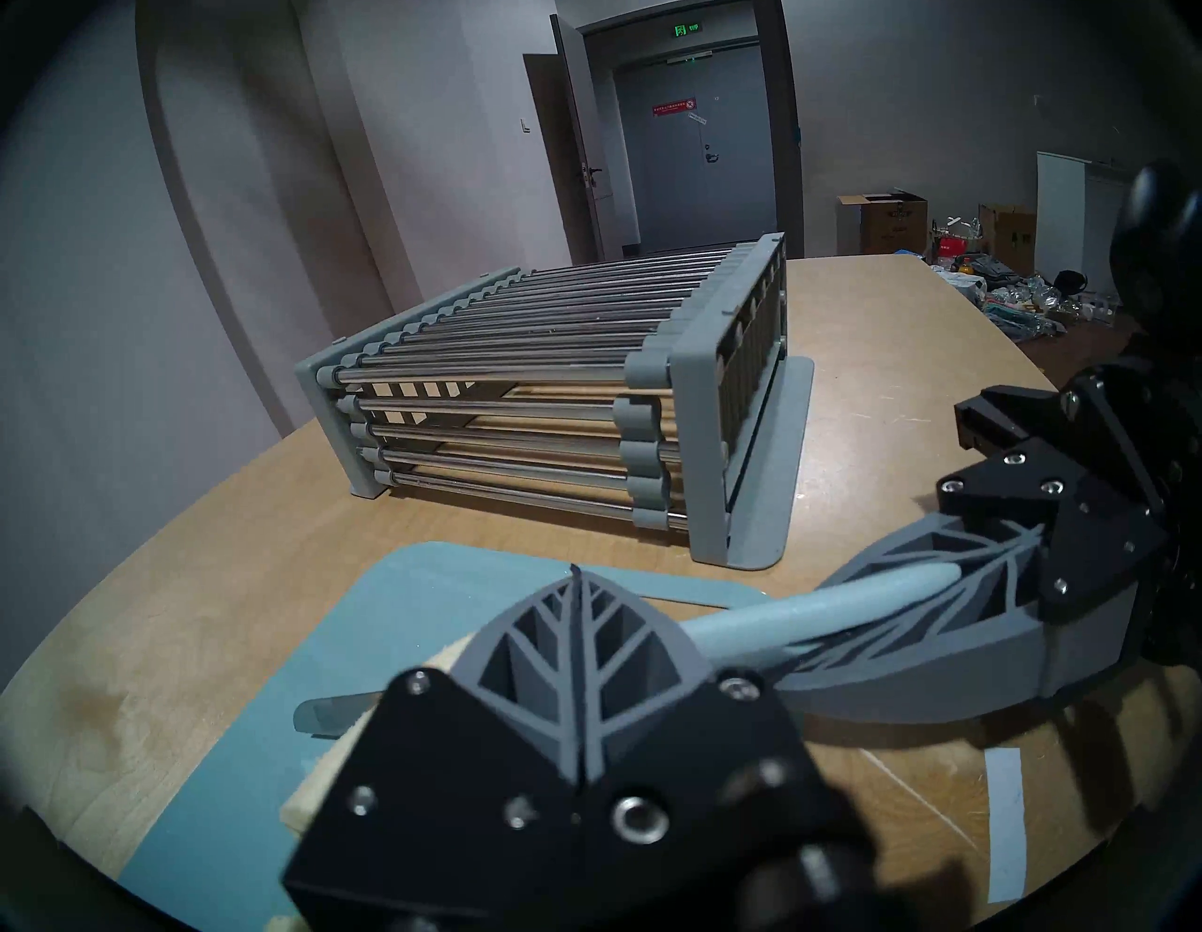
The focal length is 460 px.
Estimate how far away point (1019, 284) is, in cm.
214.9
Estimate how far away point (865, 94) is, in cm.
267.1
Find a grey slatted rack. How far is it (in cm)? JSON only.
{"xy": [686, 412], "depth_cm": 14.5}
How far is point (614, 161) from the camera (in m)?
4.813
